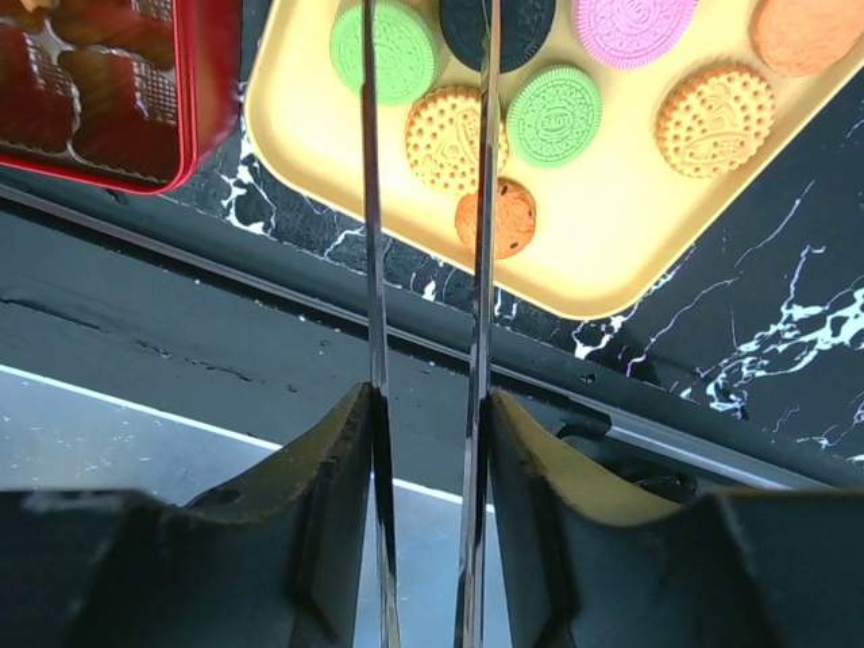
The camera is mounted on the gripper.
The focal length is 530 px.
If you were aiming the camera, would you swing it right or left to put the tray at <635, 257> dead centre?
right

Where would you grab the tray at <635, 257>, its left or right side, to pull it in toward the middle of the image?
left

